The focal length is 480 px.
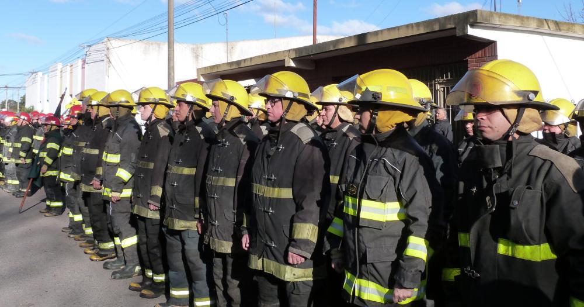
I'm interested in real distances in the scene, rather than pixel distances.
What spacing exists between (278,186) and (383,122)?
1.14 meters

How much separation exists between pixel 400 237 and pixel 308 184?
102 cm

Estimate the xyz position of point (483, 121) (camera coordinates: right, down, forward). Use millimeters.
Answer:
(1067, -179, 2662)

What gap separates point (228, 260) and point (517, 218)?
3061mm

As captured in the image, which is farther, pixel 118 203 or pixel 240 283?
pixel 118 203

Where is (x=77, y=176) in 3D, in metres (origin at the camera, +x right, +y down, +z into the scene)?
(-3.99, 0.43, 8.91)

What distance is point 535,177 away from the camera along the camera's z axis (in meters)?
2.40

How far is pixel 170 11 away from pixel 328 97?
13509 millimetres

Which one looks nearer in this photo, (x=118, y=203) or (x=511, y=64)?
(x=511, y=64)

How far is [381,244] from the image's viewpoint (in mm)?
3051

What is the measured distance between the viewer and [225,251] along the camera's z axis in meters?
4.69

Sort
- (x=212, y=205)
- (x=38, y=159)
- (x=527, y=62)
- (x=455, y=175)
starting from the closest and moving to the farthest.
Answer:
1. (x=455, y=175)
2. (x=212, y=205)
3. (x=527, y=62)
4. (x=38, y=159)

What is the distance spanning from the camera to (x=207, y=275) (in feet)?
18.1

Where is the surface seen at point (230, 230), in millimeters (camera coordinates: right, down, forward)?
(-606, 765, 4750)

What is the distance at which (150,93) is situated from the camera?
7.00 meters

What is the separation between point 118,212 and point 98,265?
1.47m

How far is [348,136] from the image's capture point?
5.01 meters

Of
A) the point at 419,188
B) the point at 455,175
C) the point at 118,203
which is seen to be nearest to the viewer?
the point at 419,188

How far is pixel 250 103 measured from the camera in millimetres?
7941

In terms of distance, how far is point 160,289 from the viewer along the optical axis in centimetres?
640

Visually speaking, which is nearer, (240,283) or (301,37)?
(240,283)

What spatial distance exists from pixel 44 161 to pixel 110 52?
2053 centimetres

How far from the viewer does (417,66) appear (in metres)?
10.2
